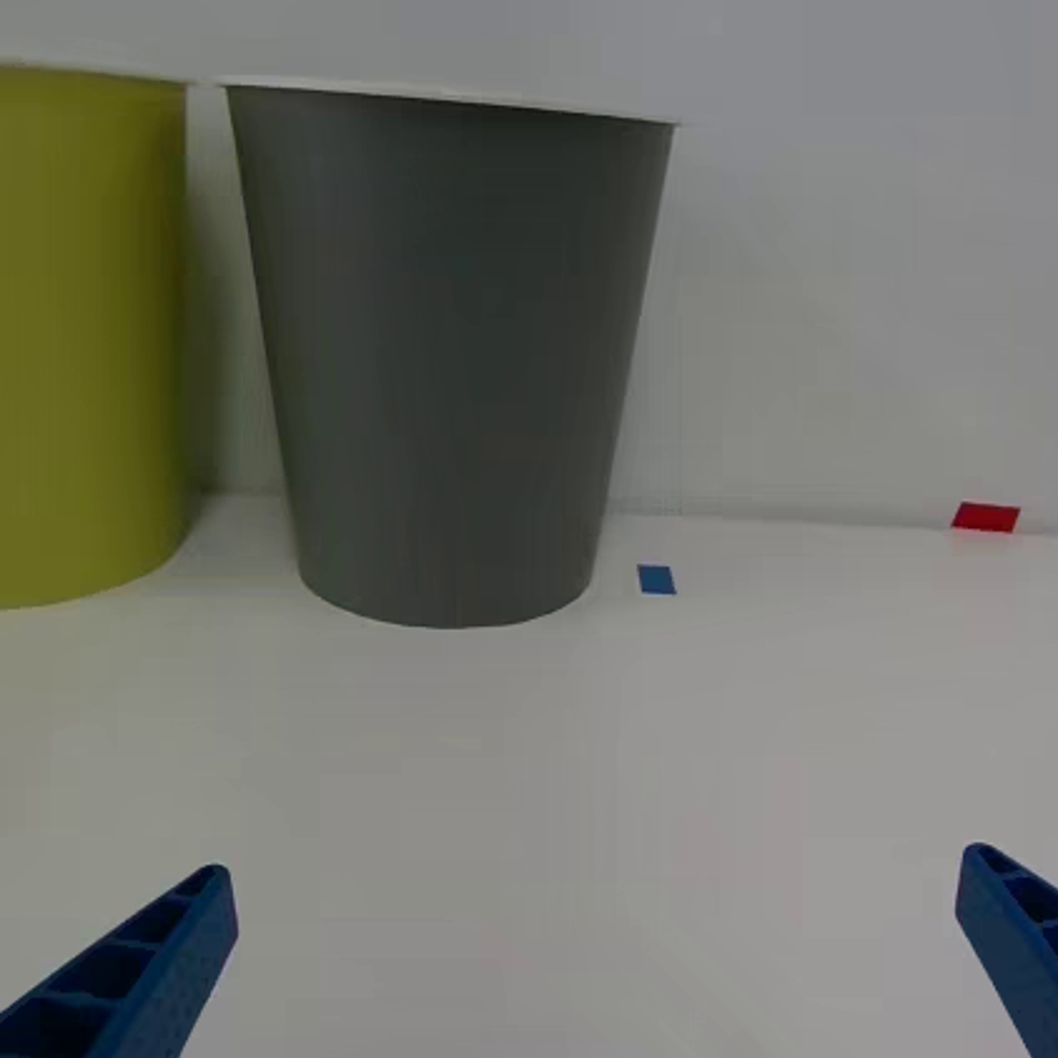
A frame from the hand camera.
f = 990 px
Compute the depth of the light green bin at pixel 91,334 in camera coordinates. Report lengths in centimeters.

41.8 cm

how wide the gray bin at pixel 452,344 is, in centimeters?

16.6 cm

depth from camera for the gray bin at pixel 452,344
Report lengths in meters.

0.403 m

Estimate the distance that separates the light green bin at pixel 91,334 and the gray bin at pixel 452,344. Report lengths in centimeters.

15.8 cm

